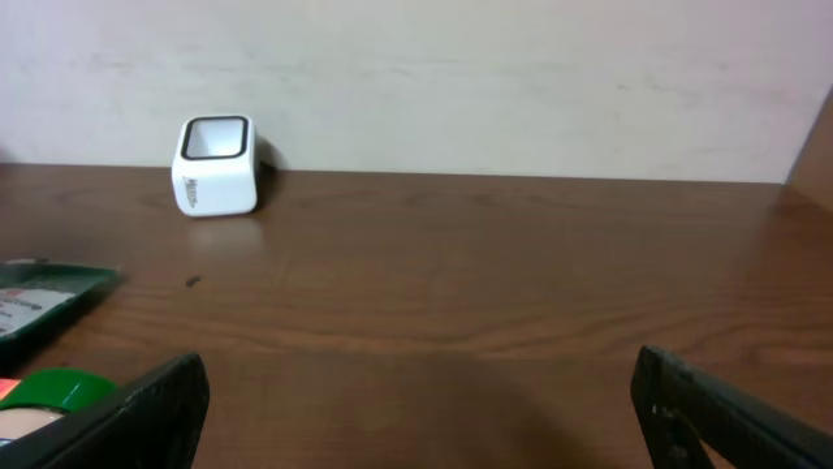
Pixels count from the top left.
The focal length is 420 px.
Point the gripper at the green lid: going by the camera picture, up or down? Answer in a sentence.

For the fingers to point right at the green lid, the wrist-cam view says move down.

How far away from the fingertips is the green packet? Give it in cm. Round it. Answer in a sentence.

From the end effector fingertips to the green packet it is 40 cm.

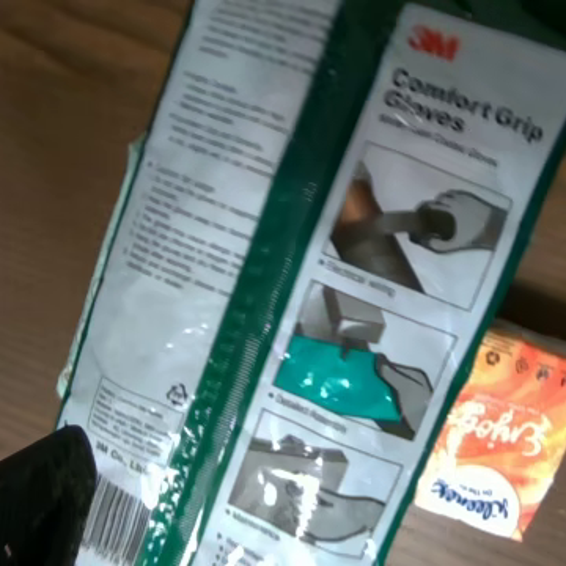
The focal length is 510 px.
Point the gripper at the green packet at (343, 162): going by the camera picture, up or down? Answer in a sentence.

For the fingers to point right at the green packet, the wrist-cam view says move up.

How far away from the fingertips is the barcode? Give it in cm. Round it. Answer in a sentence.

From the end effector fingertips to the barcode it is 14 cm.

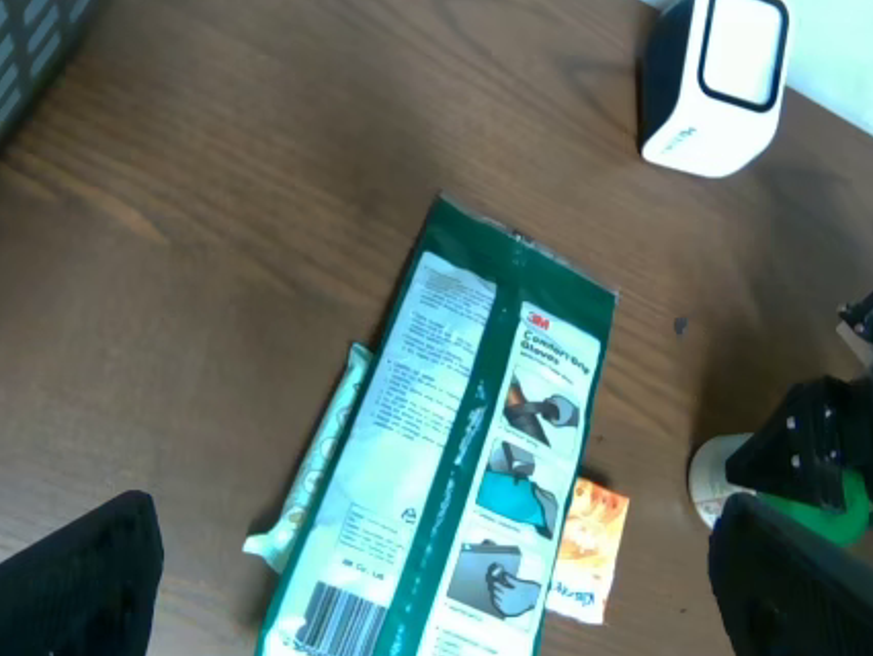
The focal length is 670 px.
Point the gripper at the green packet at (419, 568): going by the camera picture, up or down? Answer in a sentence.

For the fingers to point right at the green packet at (419, 568), the wrist-cam view says move down.

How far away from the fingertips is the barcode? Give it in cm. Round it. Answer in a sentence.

From the end effector fingertips to the barcode it is 25 cm.

